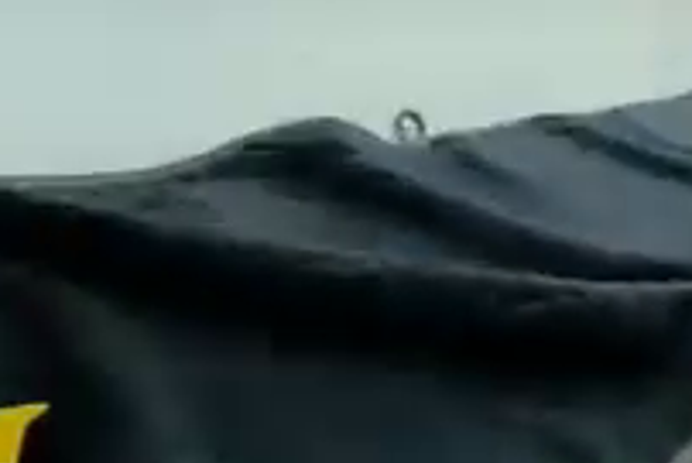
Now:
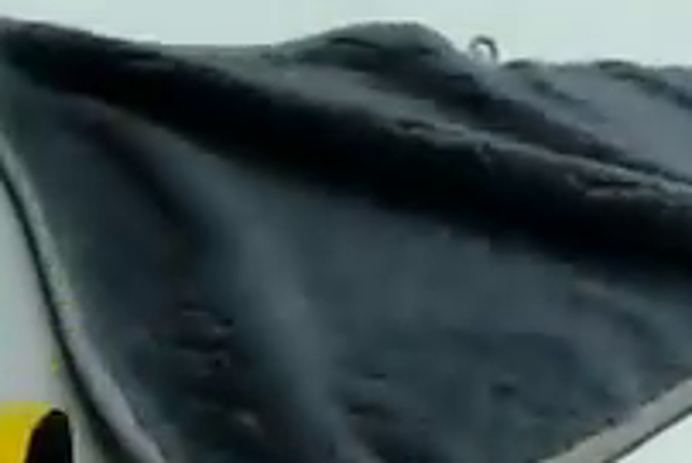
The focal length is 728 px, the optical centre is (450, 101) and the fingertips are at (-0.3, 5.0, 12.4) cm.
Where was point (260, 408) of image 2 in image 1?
out of view
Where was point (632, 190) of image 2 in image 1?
[551, 301]
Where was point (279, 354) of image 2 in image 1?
out of view
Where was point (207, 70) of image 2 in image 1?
[110, 217]
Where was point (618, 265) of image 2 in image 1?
[543, 379]
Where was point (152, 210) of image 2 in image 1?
[61, 385]
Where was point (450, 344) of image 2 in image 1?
out of view
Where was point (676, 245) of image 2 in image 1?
[604, 349]
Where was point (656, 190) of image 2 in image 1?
[576, 296]
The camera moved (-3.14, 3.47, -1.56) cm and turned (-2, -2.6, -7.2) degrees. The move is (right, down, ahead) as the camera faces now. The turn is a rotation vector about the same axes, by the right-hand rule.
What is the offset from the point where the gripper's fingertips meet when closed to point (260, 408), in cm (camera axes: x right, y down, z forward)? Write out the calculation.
Same point in image 1: out of view, so can't triangulate
Depth ≈ 17.0 cm
Right of the camera ≈ -4.9 cm
Down from the camera ≈ 7.8 cm
From the fingertips = (right, down, depth) - fingertips = (-4.9, 7.8, 17.0) - (-0.3, 5.0, 12.4) = (-4.6, 2.8, 4.6) cm
Between the fingers? no
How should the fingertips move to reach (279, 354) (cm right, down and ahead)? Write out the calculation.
Same point in image 1: out of view, so can't triangulate
Depth ≈ 19.0 cm
Right of the camera ≈ -4.8 cm
Down from the camera ≈ 7.0 cm
From the fingertips = (right, down, depth) - fingertips = (-4.8, 7.0, 19.0) - (-0.3, 5.0, 12.4) = (-4.5, 2.0, 6.6) cm
Between the fingers? no
